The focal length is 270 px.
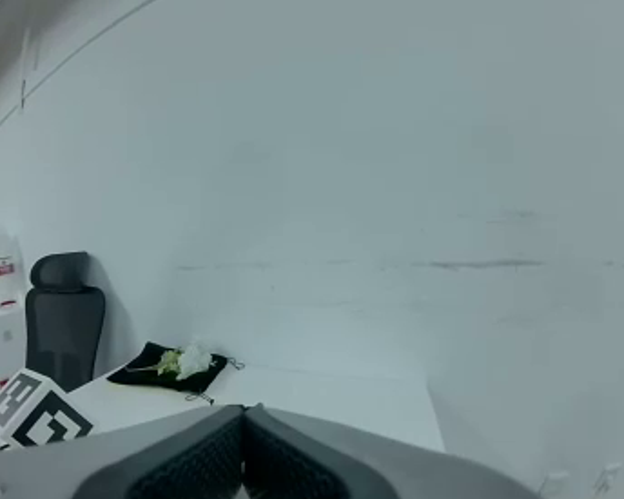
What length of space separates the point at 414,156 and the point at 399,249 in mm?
224

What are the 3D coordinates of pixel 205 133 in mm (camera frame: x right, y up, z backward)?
(-302, 355, -752)

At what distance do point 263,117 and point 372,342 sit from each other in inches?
26.31

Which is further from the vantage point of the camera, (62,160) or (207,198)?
(62,160)

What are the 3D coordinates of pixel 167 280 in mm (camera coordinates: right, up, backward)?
(-472, -98, -817)

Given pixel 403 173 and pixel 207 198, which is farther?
pixel 207 198

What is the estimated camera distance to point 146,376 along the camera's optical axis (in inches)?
25.38

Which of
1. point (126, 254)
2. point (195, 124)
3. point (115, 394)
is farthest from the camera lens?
point (126, 254)

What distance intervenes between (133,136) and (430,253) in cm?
99.9

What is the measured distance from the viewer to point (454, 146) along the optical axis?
639 millimetres

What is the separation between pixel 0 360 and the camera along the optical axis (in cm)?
81.4

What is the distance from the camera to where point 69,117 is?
873 millimetres

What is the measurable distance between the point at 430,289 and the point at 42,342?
1.47 m

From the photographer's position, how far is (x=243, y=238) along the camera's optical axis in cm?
75.5

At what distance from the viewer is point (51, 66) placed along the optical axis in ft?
2.93

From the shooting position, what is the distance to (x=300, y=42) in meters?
0.68

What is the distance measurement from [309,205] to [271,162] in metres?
0.16

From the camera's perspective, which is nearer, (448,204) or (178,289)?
(448,204)

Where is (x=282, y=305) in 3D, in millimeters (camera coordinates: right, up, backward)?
(-80, -156, -749)

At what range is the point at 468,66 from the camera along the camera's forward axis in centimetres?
61.3

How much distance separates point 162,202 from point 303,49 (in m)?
0.62

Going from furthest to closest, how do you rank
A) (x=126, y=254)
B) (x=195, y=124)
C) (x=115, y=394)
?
(x=126, y=254) > (x=195, y=124) > (x=115, y=394)

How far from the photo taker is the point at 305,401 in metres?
0.60
